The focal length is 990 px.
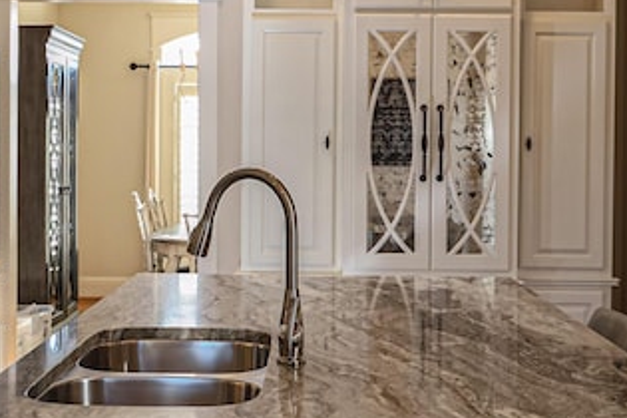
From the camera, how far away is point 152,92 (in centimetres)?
798

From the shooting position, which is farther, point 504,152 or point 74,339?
point 504,152

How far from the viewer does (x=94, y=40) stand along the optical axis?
7.97 m

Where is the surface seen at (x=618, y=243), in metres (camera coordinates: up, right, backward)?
(-0.16, 1.44, -4.79)

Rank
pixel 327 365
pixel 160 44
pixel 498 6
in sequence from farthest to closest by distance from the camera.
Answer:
pixel 160 44 > pixel 498 6 > pixel 327 365

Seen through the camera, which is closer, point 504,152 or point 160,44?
point 504,152

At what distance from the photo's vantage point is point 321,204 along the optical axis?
4474 millimetres

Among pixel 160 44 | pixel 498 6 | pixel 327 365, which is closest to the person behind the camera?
pixel 327 365

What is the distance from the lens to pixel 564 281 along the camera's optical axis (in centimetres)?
458

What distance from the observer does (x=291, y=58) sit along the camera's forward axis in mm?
4428

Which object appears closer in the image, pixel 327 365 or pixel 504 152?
pixel 327 365

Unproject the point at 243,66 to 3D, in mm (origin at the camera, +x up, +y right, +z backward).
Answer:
(647, -317, -4467)

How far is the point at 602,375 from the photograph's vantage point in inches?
76.2

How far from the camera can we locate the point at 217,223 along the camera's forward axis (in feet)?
15.7

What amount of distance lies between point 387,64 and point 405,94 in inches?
6.1

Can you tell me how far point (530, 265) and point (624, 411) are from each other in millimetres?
2948

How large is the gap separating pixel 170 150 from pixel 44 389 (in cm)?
634

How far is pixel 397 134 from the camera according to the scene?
4413 millimetres

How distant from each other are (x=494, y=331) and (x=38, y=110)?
4.43 metres

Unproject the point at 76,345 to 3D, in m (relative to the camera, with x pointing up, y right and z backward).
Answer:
(-0.29, -0.51, -2.14)

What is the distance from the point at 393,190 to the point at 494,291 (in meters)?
1.49

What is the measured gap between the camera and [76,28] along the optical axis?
793cm

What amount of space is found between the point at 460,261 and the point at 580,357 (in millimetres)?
2342
